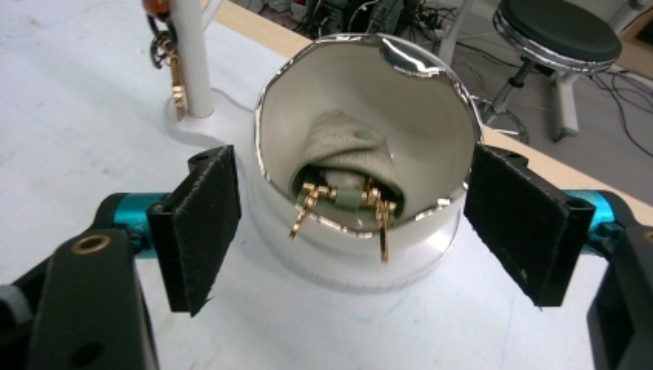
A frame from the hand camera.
**What distance separates point 307,108 from the camera (millimeters)? No need to be exact.**
232 mm

**What is the distance between the camera and the white post at 188,62 (millimeters)? No need to be exact.**
231 mm

**how far between the white post at 188,62 and point 307,108
Measure in millimeters. No need to be exact.**
88 mm

